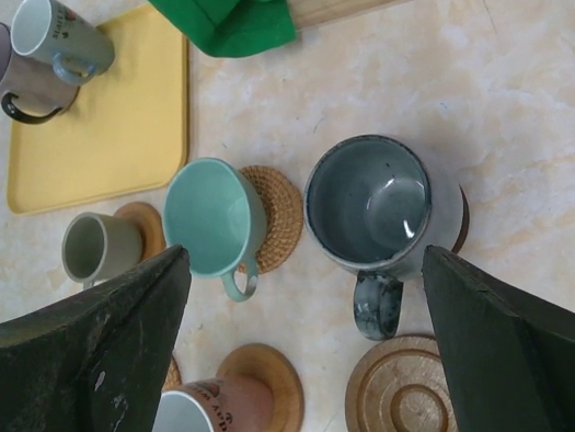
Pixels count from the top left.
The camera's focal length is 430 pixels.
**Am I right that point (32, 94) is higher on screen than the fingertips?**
yes

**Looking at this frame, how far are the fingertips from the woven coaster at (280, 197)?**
~0.23 metres

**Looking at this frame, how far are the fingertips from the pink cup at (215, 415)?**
~0.19 metres

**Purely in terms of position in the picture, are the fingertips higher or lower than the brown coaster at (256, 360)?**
higher

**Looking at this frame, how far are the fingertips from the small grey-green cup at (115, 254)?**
~0.32 metres

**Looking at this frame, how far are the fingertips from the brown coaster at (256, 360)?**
~0.25 metres

